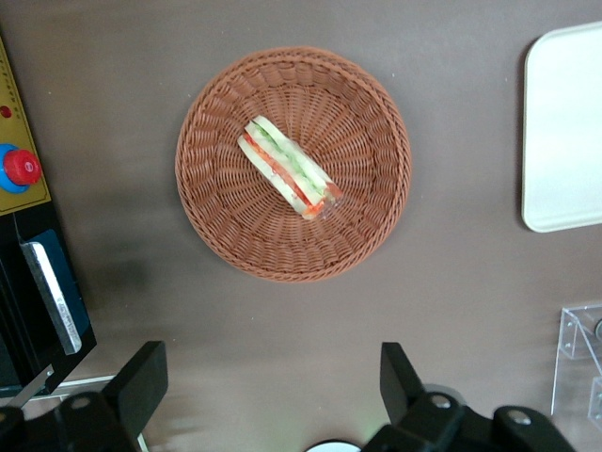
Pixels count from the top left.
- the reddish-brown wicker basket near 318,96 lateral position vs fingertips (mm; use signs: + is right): 33
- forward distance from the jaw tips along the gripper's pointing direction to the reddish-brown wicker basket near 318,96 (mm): 335
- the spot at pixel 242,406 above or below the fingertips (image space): below
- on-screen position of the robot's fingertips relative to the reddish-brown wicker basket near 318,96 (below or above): below
